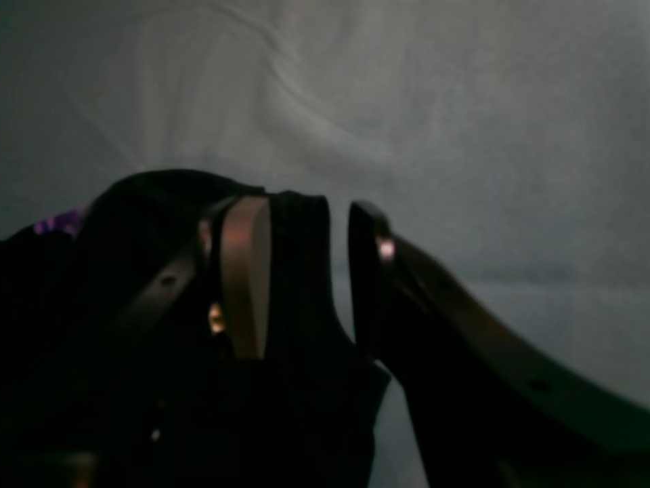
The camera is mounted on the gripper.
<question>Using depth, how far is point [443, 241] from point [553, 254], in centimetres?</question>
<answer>5.2 centimetres.</answer>
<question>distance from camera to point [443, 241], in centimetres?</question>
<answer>20.9 centimetres.</answer>
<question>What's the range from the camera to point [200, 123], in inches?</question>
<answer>11.5 inches.</answer>
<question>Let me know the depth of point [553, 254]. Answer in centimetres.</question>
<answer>19.1 centimetres.</answer>
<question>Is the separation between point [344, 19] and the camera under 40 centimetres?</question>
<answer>Yes.</answer>
